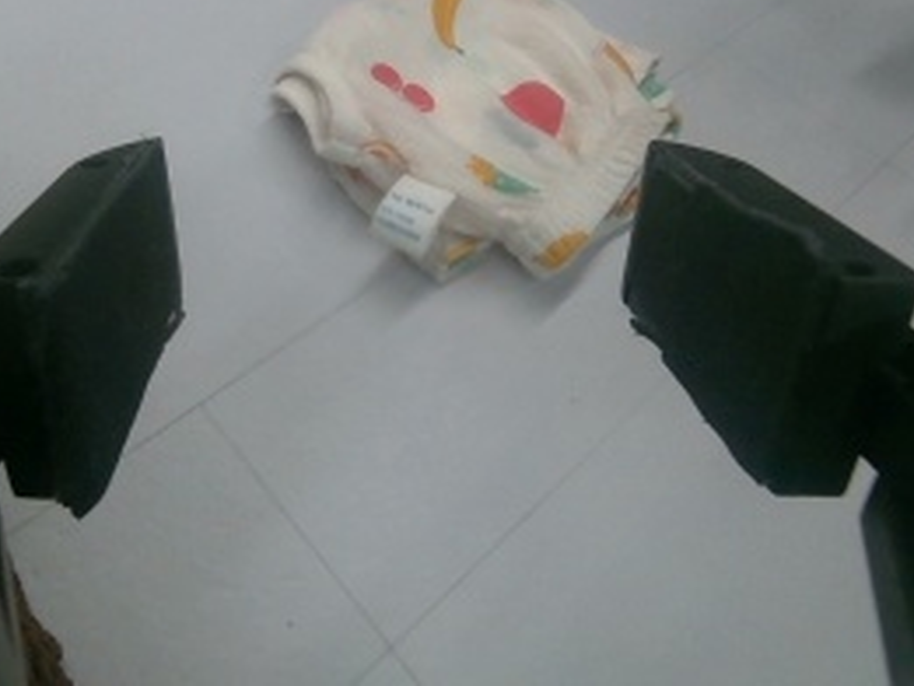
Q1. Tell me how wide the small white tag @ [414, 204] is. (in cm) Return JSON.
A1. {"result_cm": 2}

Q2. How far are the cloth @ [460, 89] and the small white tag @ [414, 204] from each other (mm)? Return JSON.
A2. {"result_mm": 88}

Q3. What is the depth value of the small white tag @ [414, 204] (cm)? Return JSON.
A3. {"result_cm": 26}

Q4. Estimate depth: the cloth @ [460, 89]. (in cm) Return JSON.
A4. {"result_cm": 32}

